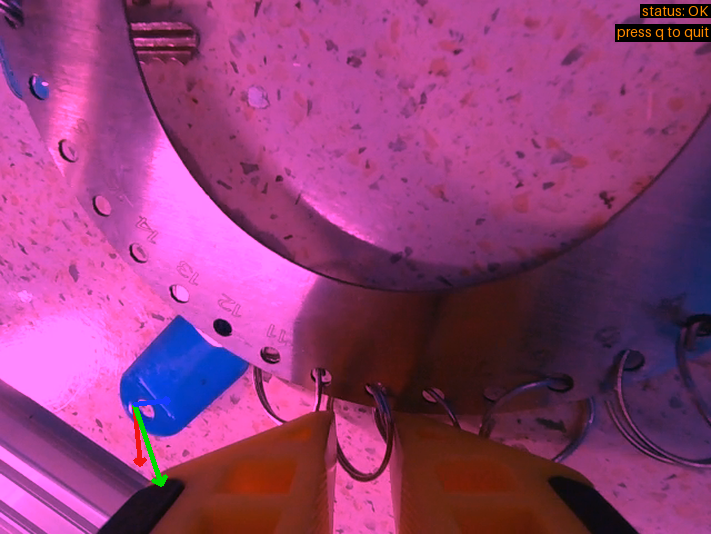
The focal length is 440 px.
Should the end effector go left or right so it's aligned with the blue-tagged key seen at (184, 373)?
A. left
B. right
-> A
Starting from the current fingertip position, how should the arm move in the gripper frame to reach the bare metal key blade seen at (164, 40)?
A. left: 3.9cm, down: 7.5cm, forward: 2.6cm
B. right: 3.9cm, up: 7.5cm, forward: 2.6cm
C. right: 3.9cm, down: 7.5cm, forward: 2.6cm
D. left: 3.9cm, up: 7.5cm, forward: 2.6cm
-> D
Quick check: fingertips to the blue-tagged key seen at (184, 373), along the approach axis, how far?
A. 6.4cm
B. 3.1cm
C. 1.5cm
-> C
